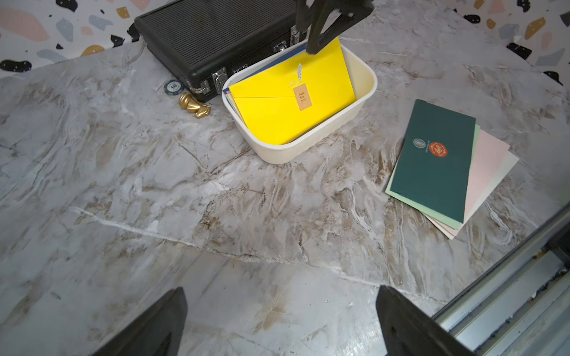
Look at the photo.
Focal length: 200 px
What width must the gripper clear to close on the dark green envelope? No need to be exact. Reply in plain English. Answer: Best guess: 112 mm.
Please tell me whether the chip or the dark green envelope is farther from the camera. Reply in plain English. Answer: The chip, it's more distant.
